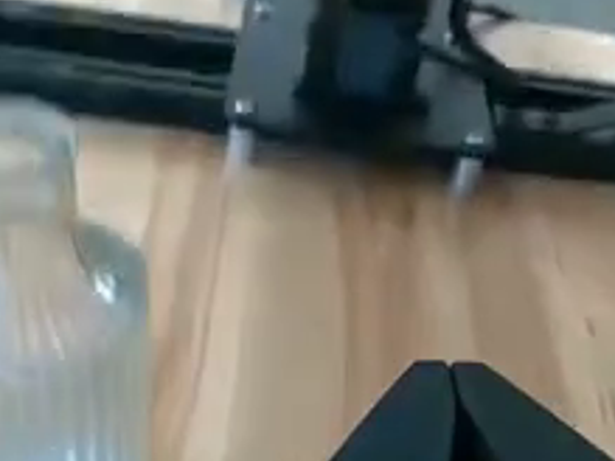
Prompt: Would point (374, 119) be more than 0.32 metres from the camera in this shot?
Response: yes

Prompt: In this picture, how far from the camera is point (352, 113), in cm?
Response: approx. 42.5 centimetres

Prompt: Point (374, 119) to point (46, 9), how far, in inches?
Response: approx. 7.6 inches

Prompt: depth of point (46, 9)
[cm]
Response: approx. 49.2 centimetres

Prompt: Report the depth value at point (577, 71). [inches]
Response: approx. 21.0 inches

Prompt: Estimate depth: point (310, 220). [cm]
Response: approx. 39.6 centimetres

